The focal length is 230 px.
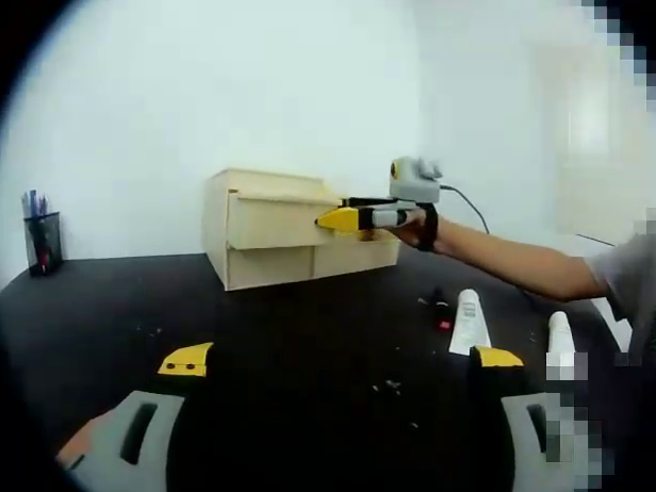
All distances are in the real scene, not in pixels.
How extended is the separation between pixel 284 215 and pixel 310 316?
0.112 metres

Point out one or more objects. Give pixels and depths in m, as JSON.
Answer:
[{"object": "wooden cabinet", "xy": [280, 227], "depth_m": 0.246}, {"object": "black table", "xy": [291, 333], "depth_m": 0.186}]

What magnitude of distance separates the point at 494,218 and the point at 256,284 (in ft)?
2.359

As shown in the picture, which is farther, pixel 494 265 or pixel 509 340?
pixel 494 265

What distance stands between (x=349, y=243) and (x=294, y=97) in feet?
1.242

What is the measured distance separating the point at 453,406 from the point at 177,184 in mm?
499

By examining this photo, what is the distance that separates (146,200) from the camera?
319 millimetres

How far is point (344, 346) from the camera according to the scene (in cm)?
17.3

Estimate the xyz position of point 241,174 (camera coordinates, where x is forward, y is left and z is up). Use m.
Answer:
(0.238, 0.101, 0.083)

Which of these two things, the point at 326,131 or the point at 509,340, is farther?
the point at 326,131

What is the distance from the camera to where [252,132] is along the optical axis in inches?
16.53

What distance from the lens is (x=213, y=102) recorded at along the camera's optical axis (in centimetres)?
34.8

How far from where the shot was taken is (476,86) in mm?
531

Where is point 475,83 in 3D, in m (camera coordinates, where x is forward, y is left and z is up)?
(0.529, -0.532, 0.602)

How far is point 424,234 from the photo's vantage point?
311 millimetres

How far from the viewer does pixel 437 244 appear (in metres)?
0.313

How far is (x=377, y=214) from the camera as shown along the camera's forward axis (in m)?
0.262

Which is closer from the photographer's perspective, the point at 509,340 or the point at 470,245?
the point at 509,340
